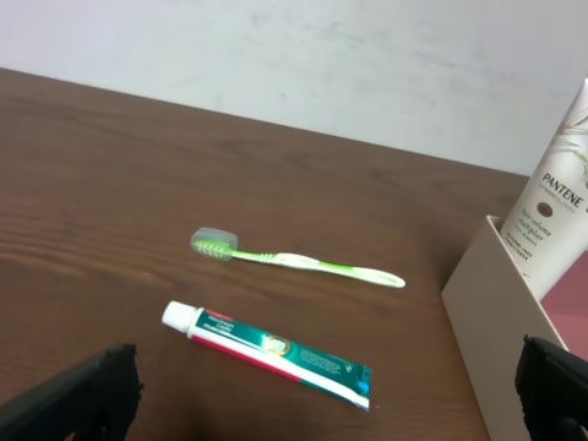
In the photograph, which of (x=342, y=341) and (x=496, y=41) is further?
(x=496, y=41)

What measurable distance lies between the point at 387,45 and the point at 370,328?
38.8cm

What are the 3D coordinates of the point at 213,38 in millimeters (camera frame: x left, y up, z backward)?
(103, 236, -522)

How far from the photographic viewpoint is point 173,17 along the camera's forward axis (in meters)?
0.508

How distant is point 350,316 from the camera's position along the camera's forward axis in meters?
0.318

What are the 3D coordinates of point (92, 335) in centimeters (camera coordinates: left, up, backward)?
(12.9, -7.4, -26.3)

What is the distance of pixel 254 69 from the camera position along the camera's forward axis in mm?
546

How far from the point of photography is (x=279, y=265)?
1.148 ft

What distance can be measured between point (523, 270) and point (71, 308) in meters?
0.308

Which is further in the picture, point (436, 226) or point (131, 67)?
point (131, 67)

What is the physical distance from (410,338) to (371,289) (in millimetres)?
56

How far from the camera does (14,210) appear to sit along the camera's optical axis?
0.343 m

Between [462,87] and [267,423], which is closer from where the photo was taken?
[267,423]

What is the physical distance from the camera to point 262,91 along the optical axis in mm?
564

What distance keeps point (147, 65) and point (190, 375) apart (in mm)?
442

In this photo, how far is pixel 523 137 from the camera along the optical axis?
0.599 meters

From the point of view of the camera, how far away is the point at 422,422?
0.831ft

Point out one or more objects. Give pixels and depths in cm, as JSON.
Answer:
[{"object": "toothpaste", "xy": [270, 353], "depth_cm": 25.8}]
